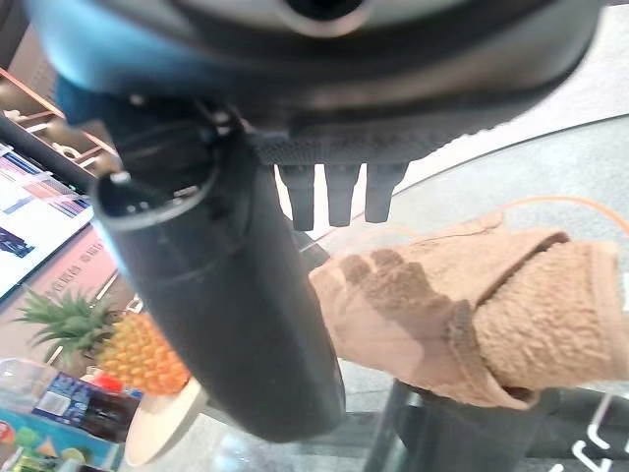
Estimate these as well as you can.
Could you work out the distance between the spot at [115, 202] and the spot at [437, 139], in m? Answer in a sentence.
The Euclidean distance from the spot at [115, 202] to the spot at [437, 139] measures 0.07 meters.
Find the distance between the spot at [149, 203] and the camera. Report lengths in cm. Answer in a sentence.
The distance between the lens and the spot at [149, 203] is 6 centimeters.
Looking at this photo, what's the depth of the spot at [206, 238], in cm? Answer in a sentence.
The spot at [206, 238] appears at a camera distance of 6 centimeters.
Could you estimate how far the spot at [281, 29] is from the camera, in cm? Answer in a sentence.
The estimated depth of the spot at [281, 29] from the camera is 4 centimeters.
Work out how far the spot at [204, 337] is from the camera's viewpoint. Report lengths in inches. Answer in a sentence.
The distance from the camera to the spot at [204, 337] is 3 inches.
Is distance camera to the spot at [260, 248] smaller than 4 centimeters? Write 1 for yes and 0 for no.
0
